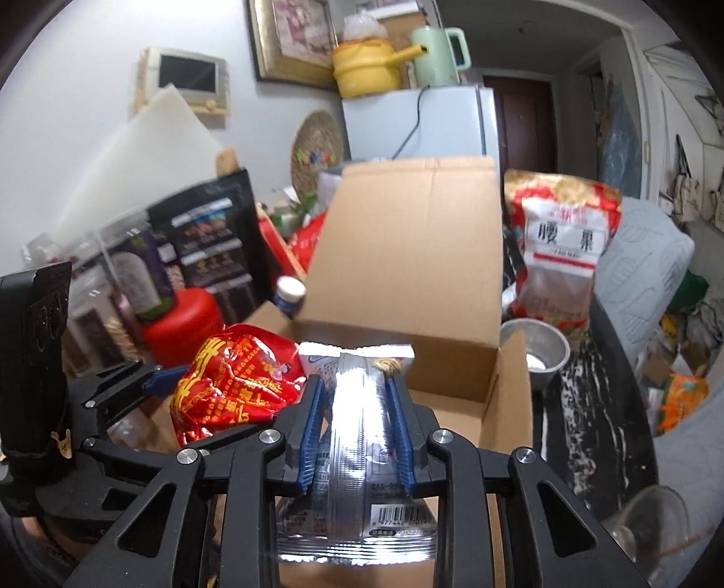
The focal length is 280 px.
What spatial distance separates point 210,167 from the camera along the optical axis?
1.456 ft

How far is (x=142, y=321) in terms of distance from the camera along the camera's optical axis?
235 mm

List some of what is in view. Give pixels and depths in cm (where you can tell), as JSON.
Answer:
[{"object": "box", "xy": [407, 253], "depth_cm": 30.4}, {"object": "glass", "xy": [656, 534]}, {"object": "black marble table", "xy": [588, 407]}, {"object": "silver foil snack packet", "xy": [358, 452], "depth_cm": 8.6}, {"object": "cashew bag", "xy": [561, 253], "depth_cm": 26.9}, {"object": "white-capped bottle", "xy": [290, 294], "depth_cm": 31.8}]

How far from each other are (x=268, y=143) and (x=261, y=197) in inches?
6.24

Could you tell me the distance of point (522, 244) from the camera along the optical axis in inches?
12.15

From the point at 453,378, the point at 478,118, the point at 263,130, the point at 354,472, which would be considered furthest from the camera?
the point at 478,118

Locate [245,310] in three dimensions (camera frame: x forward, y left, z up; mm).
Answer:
(358, 150, -2)

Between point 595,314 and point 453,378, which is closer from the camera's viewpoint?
point 453,378

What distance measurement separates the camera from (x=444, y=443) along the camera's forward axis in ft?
0.238

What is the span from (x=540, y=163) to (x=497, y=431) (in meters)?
3.787

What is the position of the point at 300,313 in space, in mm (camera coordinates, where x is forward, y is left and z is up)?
(327, 66, -5)

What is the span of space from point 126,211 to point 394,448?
1.586 feet

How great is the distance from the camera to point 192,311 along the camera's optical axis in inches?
10.22

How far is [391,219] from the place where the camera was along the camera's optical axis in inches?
12.90

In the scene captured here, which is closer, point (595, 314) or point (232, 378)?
point (232, 378)

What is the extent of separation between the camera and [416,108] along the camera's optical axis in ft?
2.295

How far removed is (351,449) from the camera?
87 millimetres

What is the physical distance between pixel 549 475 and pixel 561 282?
31.5 centimetres
